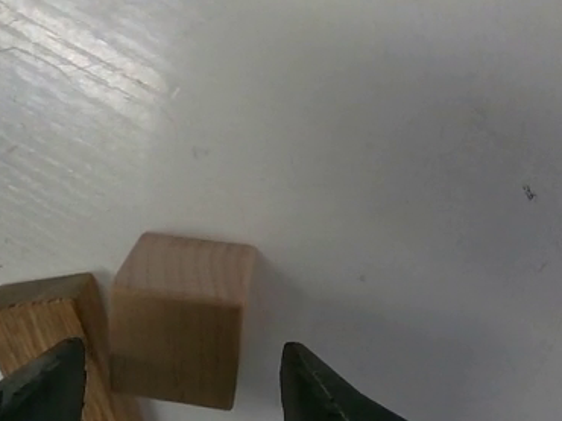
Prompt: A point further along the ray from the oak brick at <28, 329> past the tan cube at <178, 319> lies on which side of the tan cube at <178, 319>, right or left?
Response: right

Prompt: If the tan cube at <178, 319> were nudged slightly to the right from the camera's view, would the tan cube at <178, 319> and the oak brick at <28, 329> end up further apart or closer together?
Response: further apart

